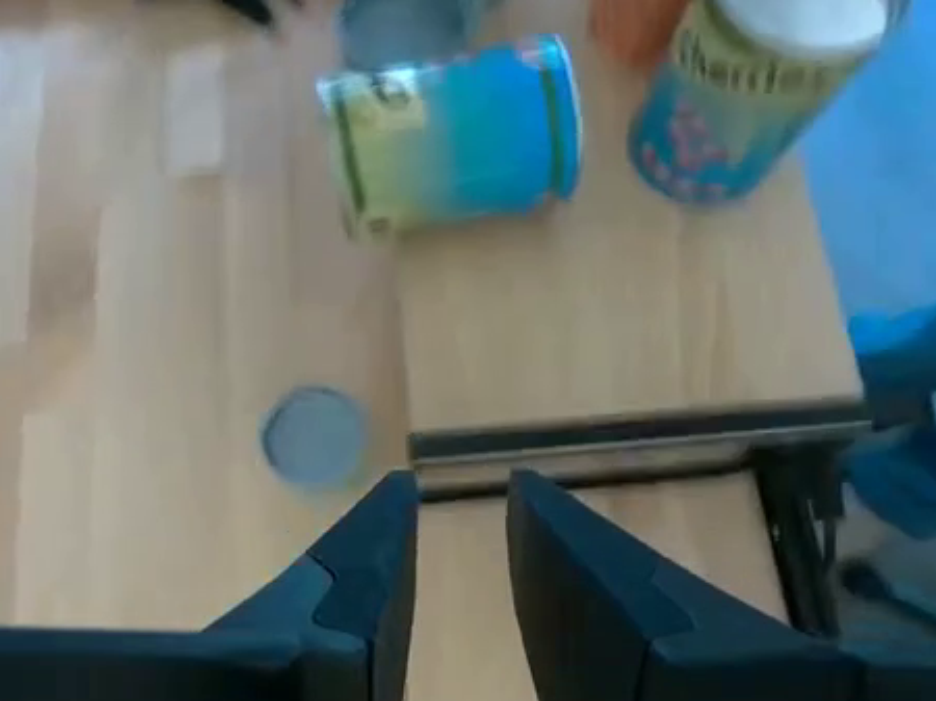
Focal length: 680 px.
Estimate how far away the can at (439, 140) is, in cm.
26.4
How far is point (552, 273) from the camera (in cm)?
31.0
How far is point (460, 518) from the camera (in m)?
0.427
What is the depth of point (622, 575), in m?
0.070
